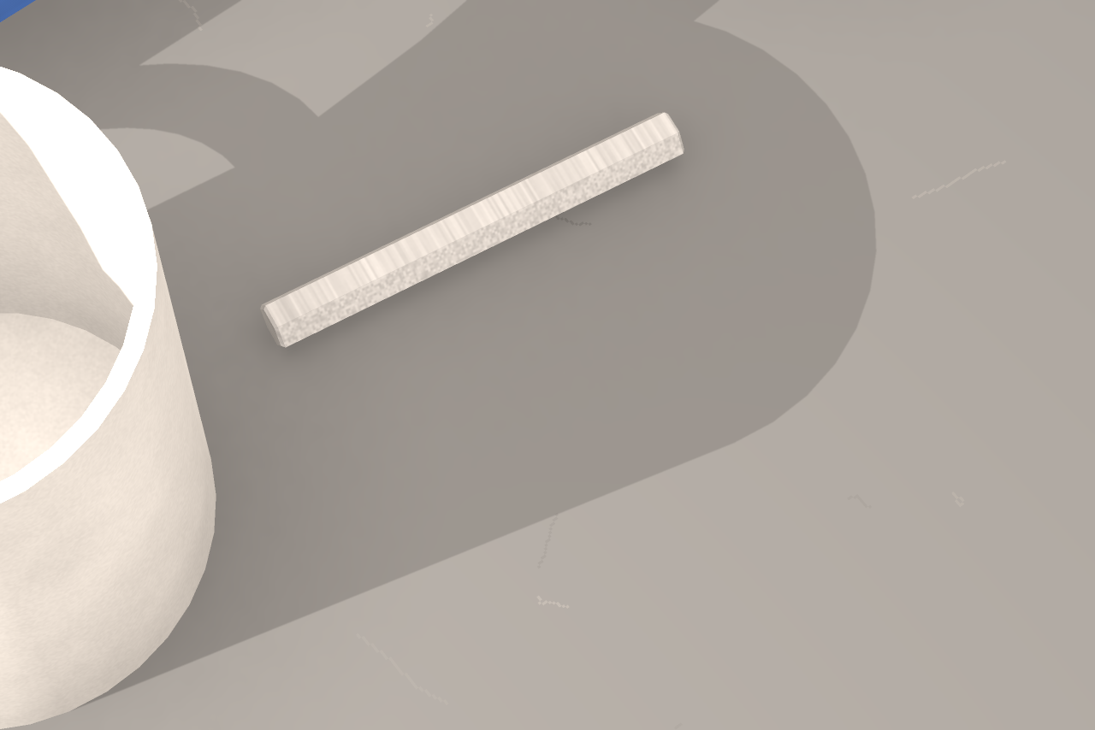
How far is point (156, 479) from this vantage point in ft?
1.545

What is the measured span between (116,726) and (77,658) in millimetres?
21

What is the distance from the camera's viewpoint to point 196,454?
0.497 m

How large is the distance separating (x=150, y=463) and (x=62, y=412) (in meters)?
0.068

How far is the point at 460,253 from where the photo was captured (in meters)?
0.539

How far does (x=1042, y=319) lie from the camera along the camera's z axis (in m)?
0.540

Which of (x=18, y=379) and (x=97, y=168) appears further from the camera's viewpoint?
(x=18, y=379)

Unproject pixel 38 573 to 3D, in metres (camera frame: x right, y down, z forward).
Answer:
(-0.074, 0.030, 0.458)

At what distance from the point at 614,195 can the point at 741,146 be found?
0.080 ft

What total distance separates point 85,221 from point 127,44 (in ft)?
0.272

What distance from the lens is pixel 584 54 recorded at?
561 mm

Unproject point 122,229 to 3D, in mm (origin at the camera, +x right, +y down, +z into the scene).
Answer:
(-63, -20, 469)

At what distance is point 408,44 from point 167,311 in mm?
119

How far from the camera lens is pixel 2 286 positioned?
0.526 meters

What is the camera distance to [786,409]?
20.99 inches

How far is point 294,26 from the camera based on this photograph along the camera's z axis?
0.564 m

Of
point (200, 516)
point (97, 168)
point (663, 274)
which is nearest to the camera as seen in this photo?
point (97, 168)

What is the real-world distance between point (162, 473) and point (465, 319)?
0.273 feet

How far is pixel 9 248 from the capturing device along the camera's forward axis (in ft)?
1.680

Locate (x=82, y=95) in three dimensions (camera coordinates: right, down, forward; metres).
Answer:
(-0.083, -0.048, 0.558)

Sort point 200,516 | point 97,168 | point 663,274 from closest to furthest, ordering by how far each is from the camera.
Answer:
point 97,168 < point 200,516 < point 663,274

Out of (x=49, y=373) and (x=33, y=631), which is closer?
(x=33, y=631)
